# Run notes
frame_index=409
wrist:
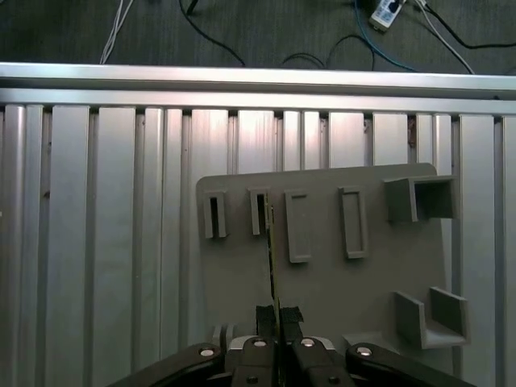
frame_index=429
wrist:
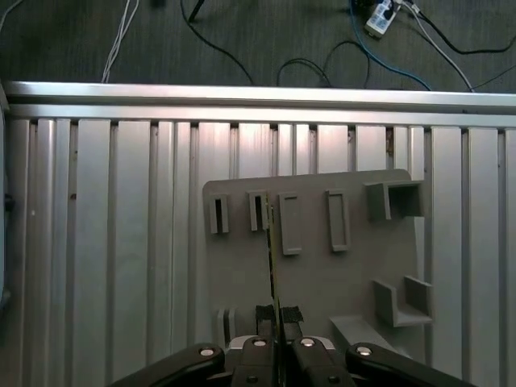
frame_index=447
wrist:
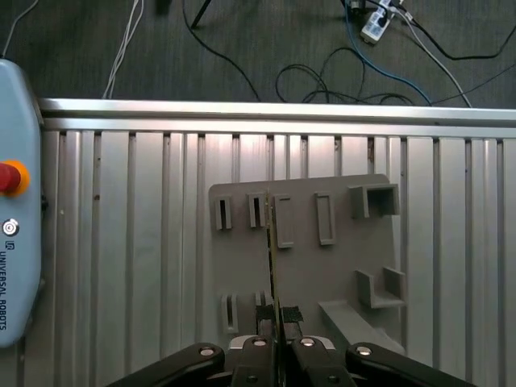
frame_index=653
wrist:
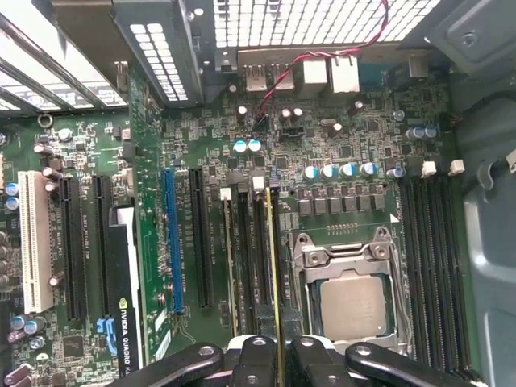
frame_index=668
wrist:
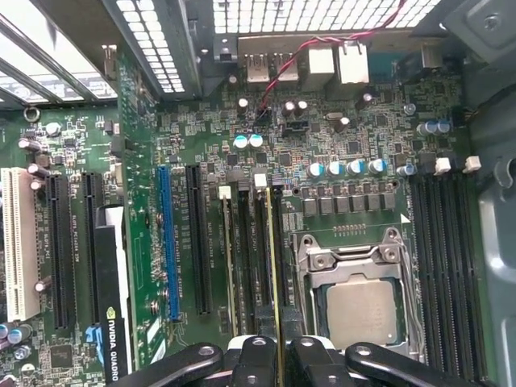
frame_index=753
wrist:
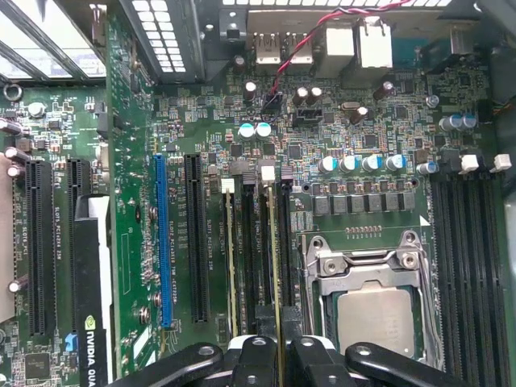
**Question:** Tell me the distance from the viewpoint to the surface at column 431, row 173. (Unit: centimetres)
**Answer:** Close to 19.0 centimeters.

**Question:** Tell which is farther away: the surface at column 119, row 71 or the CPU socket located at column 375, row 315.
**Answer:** The more distant is the CPU socket located at column 375, row 315.

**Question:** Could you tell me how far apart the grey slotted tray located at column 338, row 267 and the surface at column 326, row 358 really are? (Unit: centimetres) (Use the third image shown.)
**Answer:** 27.5 centimeters or so.

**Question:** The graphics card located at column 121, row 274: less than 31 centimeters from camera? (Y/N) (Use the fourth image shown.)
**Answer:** Y

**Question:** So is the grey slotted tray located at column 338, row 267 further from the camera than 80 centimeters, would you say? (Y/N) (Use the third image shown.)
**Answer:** N

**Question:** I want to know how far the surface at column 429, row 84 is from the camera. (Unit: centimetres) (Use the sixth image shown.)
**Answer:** It's roughly 19.6 centimeters from the lens.

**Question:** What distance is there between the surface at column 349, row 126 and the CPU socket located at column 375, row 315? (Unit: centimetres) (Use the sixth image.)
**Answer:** About 10.9 centimeters apart.

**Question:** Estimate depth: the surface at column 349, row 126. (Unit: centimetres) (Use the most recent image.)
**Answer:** Approximately 18.9 centimeters.

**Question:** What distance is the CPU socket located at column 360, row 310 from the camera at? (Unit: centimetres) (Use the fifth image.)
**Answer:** 19.7 centimeters.

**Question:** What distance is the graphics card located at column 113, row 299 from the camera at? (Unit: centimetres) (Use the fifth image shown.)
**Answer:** Estimated at 12.6 centimeters.

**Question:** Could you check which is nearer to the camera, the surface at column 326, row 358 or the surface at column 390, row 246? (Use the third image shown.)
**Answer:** The surface at column 326, row 358 is nearer the lens.

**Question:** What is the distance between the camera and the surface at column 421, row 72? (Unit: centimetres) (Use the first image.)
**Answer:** About 115.1 centimeters.

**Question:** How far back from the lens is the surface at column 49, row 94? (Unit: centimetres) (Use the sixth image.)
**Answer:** Maybe 17.5 centimeters.

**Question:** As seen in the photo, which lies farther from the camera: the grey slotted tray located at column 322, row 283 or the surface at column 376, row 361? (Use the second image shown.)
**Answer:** My answer is the grey slotted tray located at column 322, row 283.

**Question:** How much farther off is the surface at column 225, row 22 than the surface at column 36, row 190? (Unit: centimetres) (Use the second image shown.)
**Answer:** Something like 85.8 centimeters.

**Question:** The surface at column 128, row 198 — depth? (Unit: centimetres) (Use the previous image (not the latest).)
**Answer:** 12.7 centimeters or so.

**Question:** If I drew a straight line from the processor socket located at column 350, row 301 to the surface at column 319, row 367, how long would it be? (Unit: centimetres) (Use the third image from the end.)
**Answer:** ~13.4 centimeters

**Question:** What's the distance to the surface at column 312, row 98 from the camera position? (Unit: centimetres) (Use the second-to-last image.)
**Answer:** It's roughly 20.9 centimeters from the lens.

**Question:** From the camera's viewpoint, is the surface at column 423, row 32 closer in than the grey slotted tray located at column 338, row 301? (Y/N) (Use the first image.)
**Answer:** N

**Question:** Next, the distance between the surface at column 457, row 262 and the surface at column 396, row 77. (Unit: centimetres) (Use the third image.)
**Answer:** I'd say 107.0 centimeters.

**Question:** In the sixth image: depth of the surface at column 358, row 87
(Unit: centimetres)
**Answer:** Depth: 18.8 centimeters.

